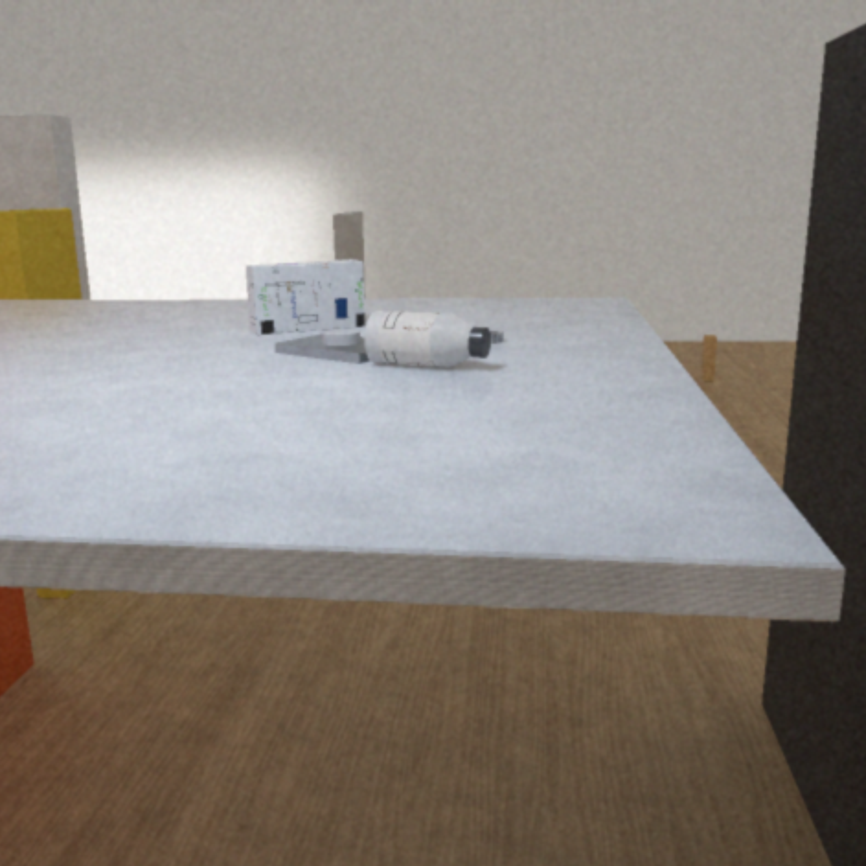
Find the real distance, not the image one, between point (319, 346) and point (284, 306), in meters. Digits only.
0.184
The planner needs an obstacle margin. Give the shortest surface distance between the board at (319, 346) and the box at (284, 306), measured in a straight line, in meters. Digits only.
0.094
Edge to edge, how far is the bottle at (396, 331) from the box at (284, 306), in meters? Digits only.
0.227
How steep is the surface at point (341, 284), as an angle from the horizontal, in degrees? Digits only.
90
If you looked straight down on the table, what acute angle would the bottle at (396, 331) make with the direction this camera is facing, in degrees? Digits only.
67
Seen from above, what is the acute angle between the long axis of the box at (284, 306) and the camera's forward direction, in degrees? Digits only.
66
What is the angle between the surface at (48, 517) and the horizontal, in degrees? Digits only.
0
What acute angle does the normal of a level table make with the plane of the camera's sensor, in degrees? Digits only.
15
